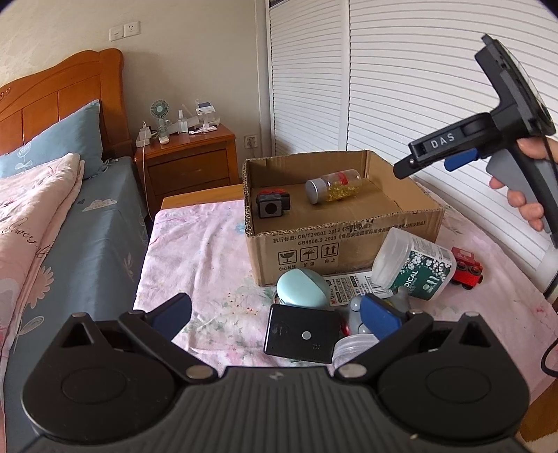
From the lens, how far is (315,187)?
40.4cm

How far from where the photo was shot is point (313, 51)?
889 millimetres

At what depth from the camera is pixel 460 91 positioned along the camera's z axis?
415mm

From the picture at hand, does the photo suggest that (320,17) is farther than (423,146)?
Yes

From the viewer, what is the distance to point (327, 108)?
37.45 inches

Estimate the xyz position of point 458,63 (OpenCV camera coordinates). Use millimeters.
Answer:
(412, -386, 383)

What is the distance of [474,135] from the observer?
15.0 centimetres

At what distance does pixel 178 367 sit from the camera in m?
0.06

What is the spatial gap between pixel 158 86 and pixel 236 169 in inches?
26.55

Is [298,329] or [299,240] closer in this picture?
[298,329]

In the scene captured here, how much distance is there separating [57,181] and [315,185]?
34.46 inches

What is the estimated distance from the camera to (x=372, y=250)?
11.75 inches

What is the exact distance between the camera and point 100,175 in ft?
2.99

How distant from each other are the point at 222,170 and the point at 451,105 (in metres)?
1.01

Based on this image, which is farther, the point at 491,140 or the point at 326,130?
the point at 326,130

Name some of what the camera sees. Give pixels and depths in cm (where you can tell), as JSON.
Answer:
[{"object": "cardboard box", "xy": [344, 240], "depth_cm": 28.2}, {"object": "clear capsule bottle", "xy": [334, 186]}, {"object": "red toy train", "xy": [466, 267], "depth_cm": 27.0}, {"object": "clear lid", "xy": [352, 345]}, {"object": "green label", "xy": [415, 263], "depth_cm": 24.2}, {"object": "mint green case", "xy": [302, 288], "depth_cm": 26.0}]

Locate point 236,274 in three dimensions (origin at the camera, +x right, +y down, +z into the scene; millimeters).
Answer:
(-51, 53, 329)

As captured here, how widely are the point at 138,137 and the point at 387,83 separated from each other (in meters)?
1.15
